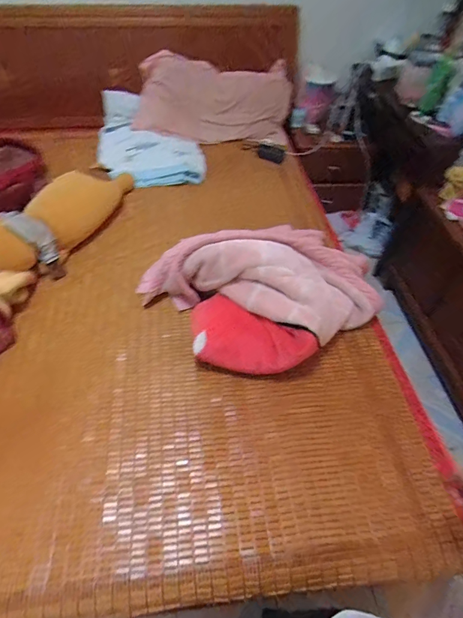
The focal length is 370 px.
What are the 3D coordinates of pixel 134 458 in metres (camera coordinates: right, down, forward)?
(-0.232, 0.354, 0.872)

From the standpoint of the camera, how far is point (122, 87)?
1.852 metres

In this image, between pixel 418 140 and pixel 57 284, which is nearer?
pixel 57 284

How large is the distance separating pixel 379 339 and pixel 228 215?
2.858 feet

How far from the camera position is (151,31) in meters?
1.861

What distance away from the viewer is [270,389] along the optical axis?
996 mm

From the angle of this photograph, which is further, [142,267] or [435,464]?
[142,267]

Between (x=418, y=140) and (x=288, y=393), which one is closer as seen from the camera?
(x=288, y=393)

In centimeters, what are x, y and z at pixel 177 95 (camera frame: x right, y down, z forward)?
(-27.0, -106.3, 182.4)

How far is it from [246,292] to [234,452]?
0.407 meters

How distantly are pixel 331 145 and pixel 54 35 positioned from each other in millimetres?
1492

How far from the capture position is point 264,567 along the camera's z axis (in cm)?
75.0

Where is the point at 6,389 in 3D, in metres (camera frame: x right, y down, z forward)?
(-0.591, 0.212, 0.966)

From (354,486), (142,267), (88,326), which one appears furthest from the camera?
(142,267)

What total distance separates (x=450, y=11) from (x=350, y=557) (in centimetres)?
195.6

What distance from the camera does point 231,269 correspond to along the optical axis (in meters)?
1.003

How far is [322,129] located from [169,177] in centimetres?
101.5

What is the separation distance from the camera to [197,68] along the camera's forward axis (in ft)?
5.615

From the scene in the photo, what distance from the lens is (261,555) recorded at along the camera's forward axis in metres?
0.760

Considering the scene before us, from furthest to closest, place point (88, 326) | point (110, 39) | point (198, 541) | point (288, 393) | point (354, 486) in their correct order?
point (110, 39), point (88, 326), point (288, 393), point (354, 486), point (198, 541)

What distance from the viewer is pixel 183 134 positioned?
6.484 feet

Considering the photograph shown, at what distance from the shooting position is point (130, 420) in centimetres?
92.1

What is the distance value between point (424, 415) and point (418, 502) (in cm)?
24.7
